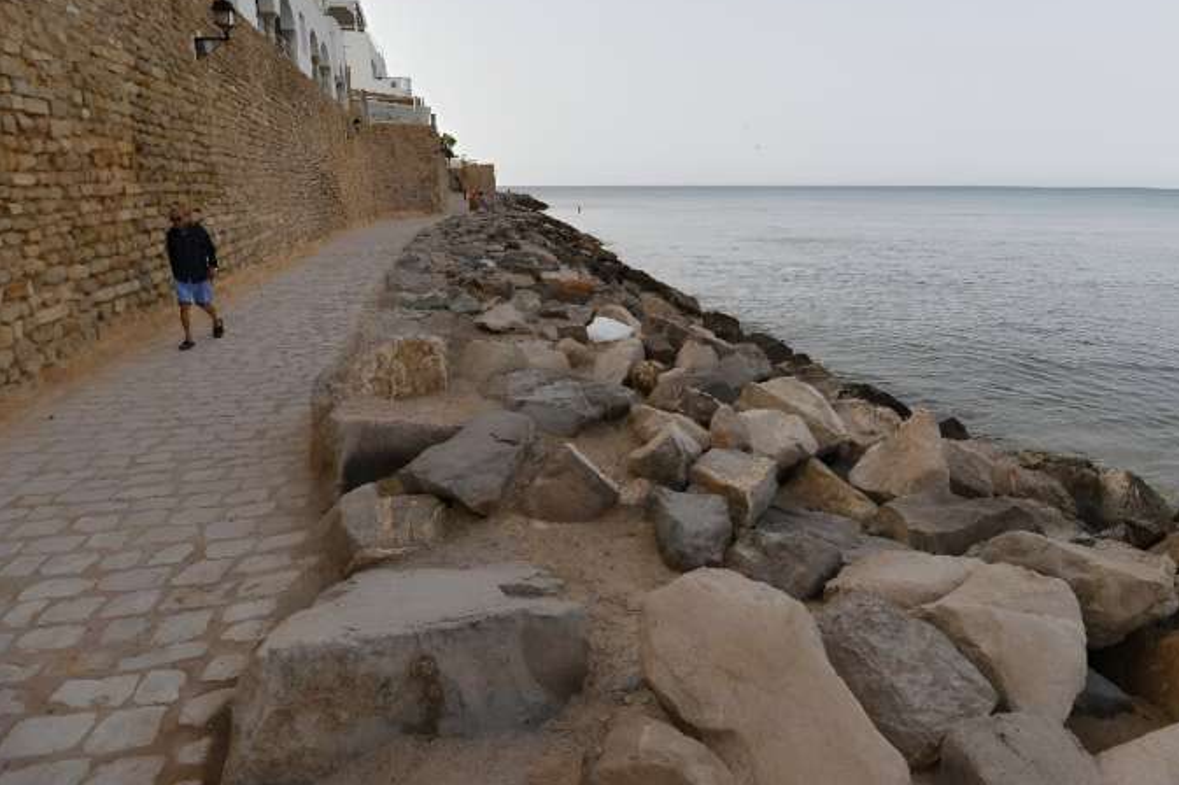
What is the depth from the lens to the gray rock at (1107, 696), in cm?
223.0
